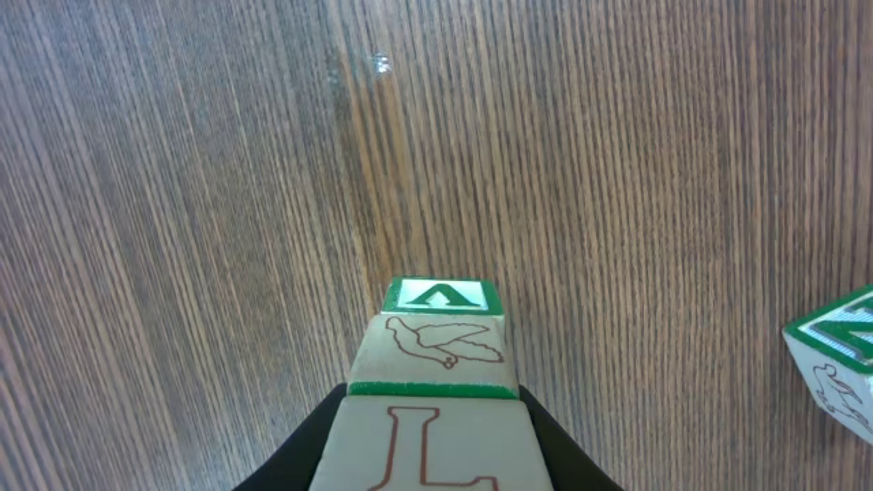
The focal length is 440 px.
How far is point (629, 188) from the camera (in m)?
0.125
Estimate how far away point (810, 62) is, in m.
0.117
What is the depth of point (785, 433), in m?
0.140
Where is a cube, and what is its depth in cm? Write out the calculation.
Position in the image: (428, 443)
Endpoints: (328, 443), (536, 443)
Apparent span = 536 − 328 = 208 px
Real span ≈ 3.2 cm
Depth = focal length × real span / apparent span = 440 × 3.2 / 208 = 6.8 cm
